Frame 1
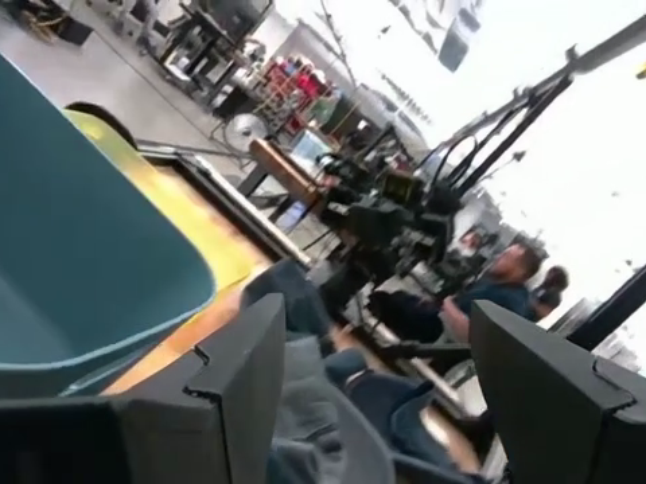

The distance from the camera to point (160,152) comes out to 75.7 centimeters.
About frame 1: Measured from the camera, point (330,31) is 429.9 centimeters away.
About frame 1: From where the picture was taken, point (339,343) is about 70.9 centimeters away.
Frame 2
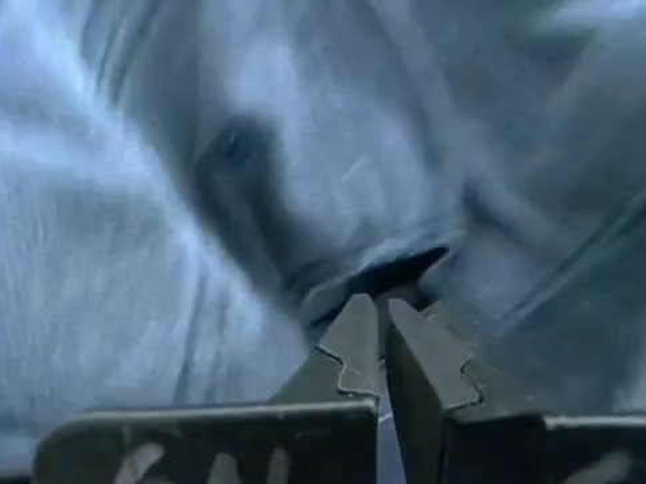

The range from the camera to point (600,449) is 3.6 centimeters.
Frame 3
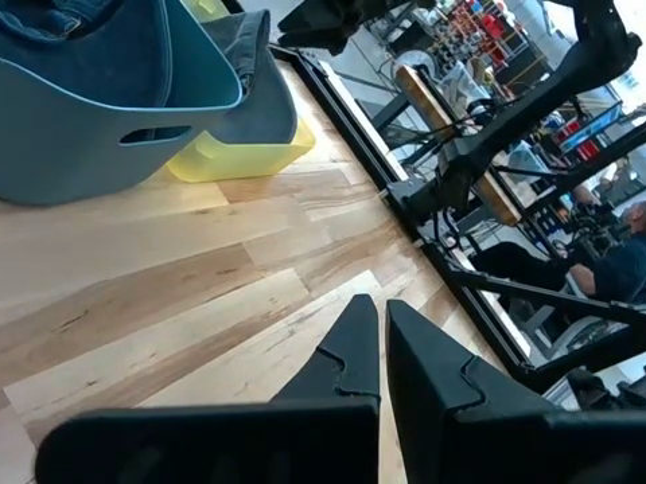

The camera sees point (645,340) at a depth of 61.9 centimeters.
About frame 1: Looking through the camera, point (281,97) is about 417.9 centimeters away.
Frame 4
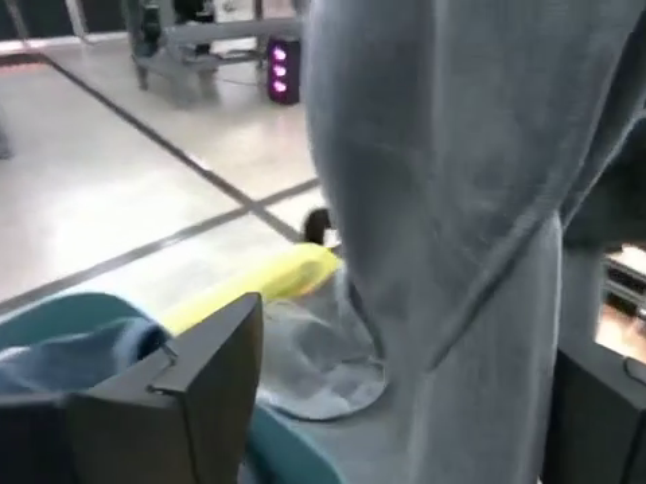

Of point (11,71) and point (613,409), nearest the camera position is point (613,409).
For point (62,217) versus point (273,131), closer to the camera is point (62,217).
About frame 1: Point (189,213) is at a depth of 53.7 centimeters.
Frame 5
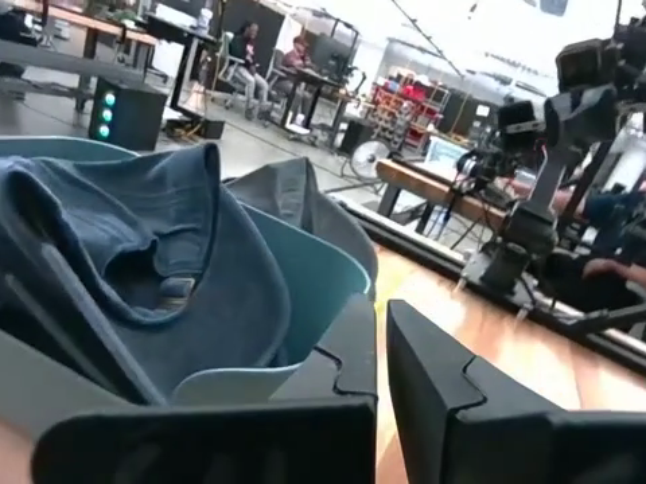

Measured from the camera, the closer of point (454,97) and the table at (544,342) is the table at (544,342).
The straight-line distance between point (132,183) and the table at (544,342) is 59.7 centimeters.
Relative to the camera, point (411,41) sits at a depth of 460.0 centimeters.
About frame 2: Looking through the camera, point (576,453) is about 3.6 centimeters away.
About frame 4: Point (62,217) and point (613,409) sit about 261.0 centimeters from each other.
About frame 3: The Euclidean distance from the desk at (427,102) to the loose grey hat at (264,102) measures 139.2 centimeters.
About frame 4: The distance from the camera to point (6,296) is 181.2 centimeters.
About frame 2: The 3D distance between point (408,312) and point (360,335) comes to 1.8 centimeters.
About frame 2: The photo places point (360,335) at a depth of 8.2 centimeters.
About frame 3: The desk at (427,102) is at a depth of 179.0 centimeters.
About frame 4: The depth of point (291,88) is 376.0 centimeters.
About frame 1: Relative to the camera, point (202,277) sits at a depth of 31.6 centimeters.
